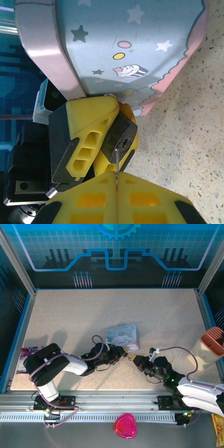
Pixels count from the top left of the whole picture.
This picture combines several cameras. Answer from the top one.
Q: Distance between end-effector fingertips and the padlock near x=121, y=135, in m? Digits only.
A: 0.034
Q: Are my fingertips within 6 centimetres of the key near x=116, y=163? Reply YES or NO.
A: YES
